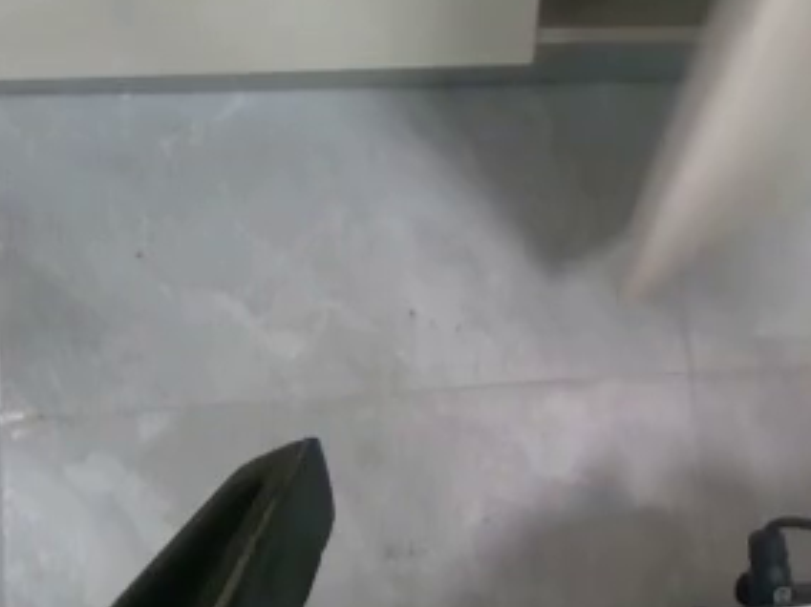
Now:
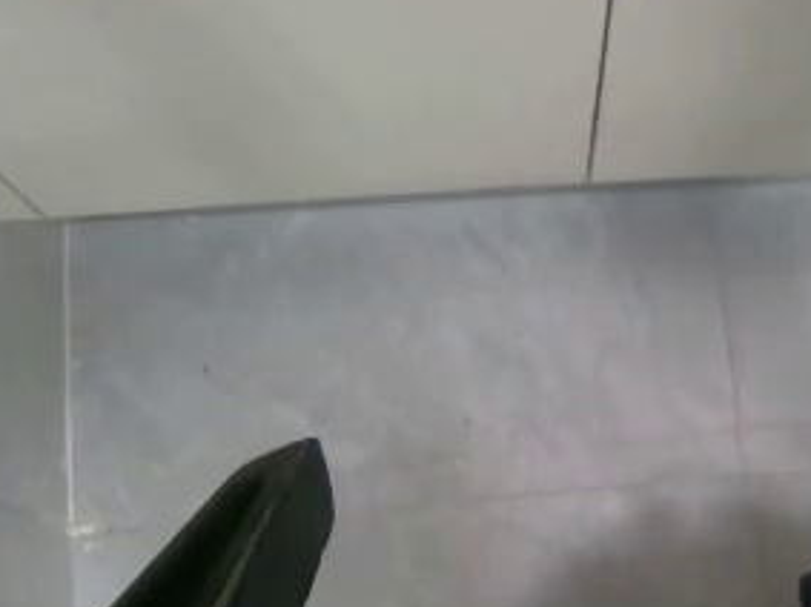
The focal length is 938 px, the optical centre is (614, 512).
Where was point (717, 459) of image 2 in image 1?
[664, 356]
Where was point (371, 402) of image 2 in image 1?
[312, 292]
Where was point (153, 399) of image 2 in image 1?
[84, 285]
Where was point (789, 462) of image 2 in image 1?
[735, 361]
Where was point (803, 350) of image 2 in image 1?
[751, 250]
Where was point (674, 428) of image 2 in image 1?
[622, 324]
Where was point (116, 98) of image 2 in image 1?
out of view
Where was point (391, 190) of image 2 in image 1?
[331, 65]
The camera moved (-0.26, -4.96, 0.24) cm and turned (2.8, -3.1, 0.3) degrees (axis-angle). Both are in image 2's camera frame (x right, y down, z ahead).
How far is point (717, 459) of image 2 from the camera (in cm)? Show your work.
Same point in image 1: (664, 356)
Lens distortion: small
Corrected for the turn = (664, 356) rotated by (-2.8, 3.1, -0.3) degrees = (714, 402)
Shift in y = 402 - 459 = -57 px
Pixels from centre = 402 - 512 = -110 px
Depth = (focal length · move down - pixels from centre · move ahead) / shift = (938 · (-4.96) - (-110) · 0.24) / (-57) = (-4652.48 - (-26.4)) / (-57) = -4626.08 / (-57) = 81.2 cm
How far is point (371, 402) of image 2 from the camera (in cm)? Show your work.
Same point in image 1: (312, 292)
Lens distortion: small
Corrected for the turn = (312, 292) rotated by (-2.8, 3.1, -0.3) degrees = (369, 344)
Shift in y = 344 - 402 = -58 px
Pixels from centre = 344 - 512 = -168 px
Depth = (focal length · move down - pixels from centre · move ahead) / shift = (938 · (-4.96) - (-168) · 0.24) / (-58) = (-4652.48 - (-40.32)) / (-58) = -4612.16 / (-58) = 79.5 cm
